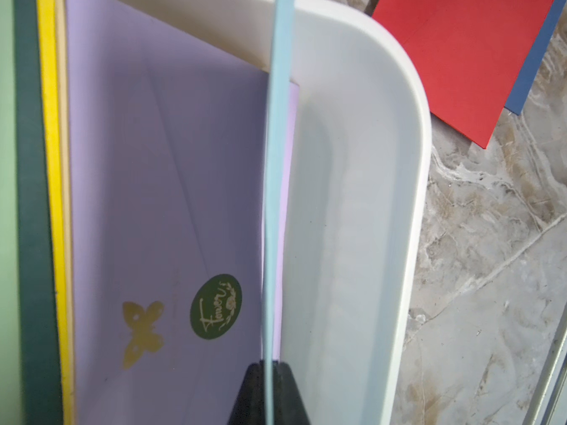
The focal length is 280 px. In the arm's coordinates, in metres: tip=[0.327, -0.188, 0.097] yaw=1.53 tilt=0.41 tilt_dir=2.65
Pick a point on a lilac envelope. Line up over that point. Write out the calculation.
Lilac envelope: at (169, 174)
Going straight down, the gripper lands at: (245, 287)
Error right in the picture ≈ -0.034 m
Error up in the picture ≈ 0.065 m
Picture right, in the arm's axes = (cos(yaw), sin(yaw)) = (cos(1.53), sin(1.53)) = (0.041, 0.999)
Picture up, in the arm's axes = (-sin(yaw), cos(yaw)) = (-0.999, 0.041)
Move = error right * picture right + error up * picture up = -0.034 * (0.041, 0.999) + 0.065 * (-0.999, 0.041) = (-0.066, -0.031) m
Target = tip + move = (0.327, -0.188) + (-0.066, -0.031) = (0.261, -0.219) m
Distance to move = sqrt((-0.066)^2 + (-0.031)^2) = 0.073 m
Lined up before the move (within 0.02 m)? 0.073 >= 0.02, so no
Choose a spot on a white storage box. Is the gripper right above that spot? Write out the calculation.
White storage box: at (374, 174)
Going straight down, the gripper lands at: (245, 287)
Error right in the picture ≈ 0.061 m
Error up in the picture ≈ 0.066 m
Picture right, in the arm's axes = (cos(yaw), sin(yaw)) = (cos(1.53), sin(1.53)) = (0.041, 0.999)
Picture up, in the arm's axes = (-sin(yaw), cos(yaw)) = (-0.999, 0.041)
Move = error right * picture right + error up * picture up = 0.061 * (0.041, 0.999) + 0.066 * (-0.999, 0.041) = (-0.063, 0.064) m
Target = tip + move = (0.327, -0.188) + (-0.063, 0.064) = (0.264, -0.124) m
Distance to move = sqrt((-0.063)^2 + 0.064^2) = 0.090 m
Lined up (within 0.02 m)? 0.090 >= 0.02, so no
